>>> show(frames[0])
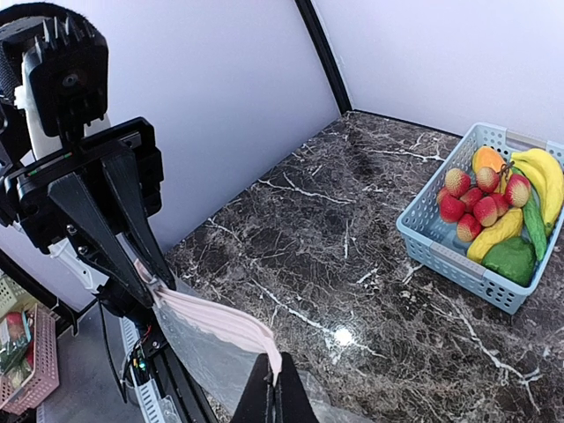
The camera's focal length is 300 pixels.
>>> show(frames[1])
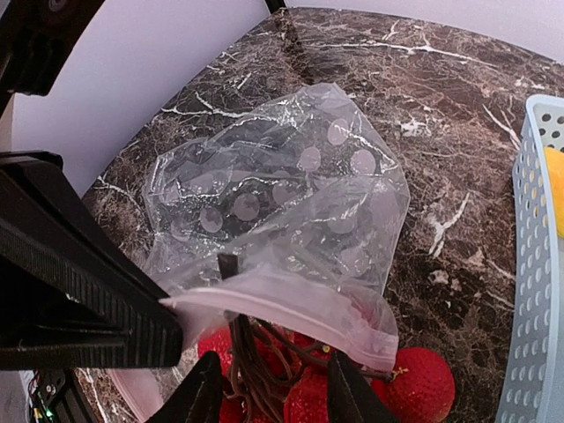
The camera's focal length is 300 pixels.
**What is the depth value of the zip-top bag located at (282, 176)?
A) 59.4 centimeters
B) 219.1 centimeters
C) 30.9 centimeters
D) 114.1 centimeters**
C)

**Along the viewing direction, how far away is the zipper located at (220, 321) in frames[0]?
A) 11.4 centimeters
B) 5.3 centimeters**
A)

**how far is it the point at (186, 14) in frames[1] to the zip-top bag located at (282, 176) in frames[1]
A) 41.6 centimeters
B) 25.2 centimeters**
A)

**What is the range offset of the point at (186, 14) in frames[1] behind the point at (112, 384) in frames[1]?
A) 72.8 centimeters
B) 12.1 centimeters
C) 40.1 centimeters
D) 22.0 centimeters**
D)

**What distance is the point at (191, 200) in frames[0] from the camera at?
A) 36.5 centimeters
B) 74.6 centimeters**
B)

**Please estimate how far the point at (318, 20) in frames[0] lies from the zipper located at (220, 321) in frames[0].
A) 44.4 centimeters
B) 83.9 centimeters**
B)

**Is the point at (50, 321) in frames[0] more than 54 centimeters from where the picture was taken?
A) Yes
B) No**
A)

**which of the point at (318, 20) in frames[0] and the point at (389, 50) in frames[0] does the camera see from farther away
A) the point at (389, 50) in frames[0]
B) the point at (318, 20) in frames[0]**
B)

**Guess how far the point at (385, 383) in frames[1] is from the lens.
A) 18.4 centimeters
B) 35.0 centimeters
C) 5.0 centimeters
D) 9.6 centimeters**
D)

